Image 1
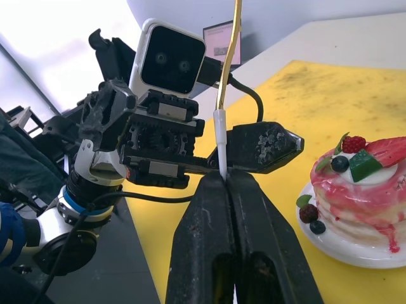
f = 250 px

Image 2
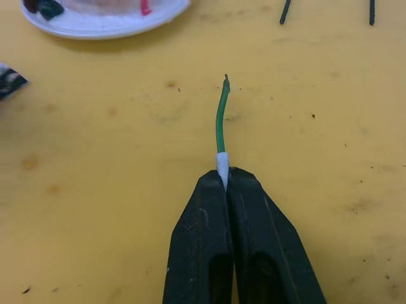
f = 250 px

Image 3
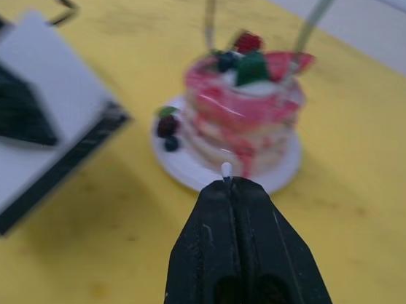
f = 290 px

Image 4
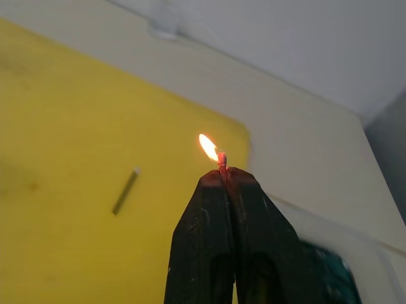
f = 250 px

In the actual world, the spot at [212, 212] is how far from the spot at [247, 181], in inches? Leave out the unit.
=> 0.8
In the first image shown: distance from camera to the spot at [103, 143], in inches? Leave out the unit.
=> 5.9
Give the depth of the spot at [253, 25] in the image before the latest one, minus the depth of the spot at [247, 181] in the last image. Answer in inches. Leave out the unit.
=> 12.5
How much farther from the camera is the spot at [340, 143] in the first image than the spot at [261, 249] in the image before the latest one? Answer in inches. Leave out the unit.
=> 6.4
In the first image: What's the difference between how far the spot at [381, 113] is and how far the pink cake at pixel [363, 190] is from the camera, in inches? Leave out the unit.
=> 5.8
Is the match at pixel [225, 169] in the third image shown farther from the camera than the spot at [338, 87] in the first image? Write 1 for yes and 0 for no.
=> 0
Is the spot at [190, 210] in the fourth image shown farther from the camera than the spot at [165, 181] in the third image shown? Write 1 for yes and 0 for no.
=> 0
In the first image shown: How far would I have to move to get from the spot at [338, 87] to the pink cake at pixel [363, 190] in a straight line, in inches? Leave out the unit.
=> 11.8
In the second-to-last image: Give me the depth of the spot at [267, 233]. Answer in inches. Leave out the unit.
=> 2.6
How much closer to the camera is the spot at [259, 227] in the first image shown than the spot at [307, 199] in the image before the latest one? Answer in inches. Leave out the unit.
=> 6.2
